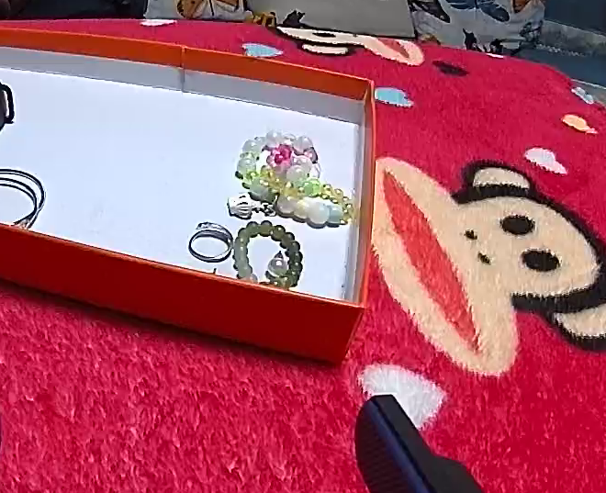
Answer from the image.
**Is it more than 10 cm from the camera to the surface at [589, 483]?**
yes

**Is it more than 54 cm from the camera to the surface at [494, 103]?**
no

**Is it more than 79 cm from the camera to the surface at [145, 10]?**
yes

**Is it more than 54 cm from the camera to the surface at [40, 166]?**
no

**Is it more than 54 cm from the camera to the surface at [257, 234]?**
no

